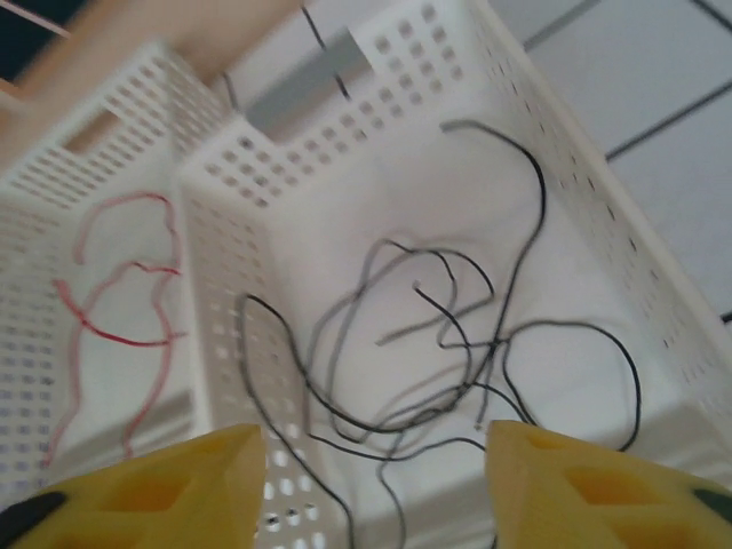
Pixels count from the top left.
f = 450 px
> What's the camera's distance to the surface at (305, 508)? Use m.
0.241
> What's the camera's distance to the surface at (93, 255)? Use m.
0.465
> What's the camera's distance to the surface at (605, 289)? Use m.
0.223
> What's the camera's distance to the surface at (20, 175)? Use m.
0.440
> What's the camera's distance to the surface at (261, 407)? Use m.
0.246
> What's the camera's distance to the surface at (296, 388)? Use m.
0.287
